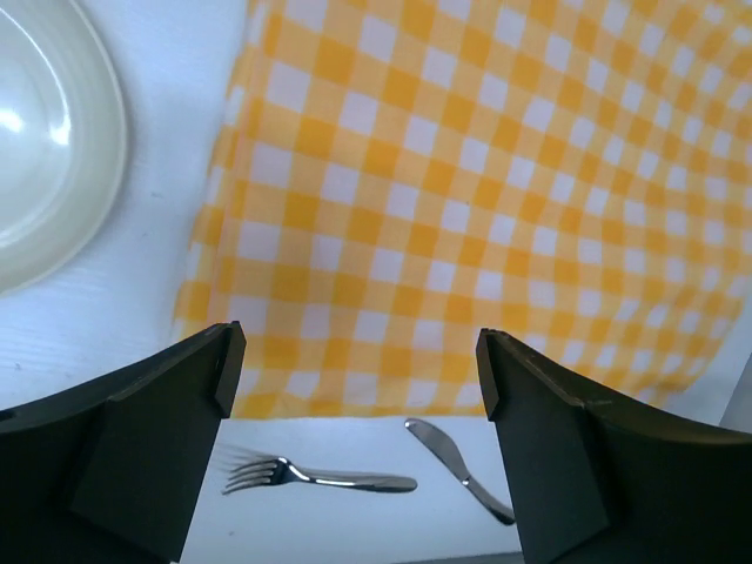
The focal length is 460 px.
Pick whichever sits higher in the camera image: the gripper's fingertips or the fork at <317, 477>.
The gripper's fingertips.

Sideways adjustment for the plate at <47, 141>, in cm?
18.0 to the left

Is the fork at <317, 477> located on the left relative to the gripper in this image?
Yes.

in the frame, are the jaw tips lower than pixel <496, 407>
No.

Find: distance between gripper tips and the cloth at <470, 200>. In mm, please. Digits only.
260

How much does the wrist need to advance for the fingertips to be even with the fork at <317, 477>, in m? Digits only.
0.042

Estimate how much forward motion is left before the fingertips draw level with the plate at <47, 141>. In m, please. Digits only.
0.142

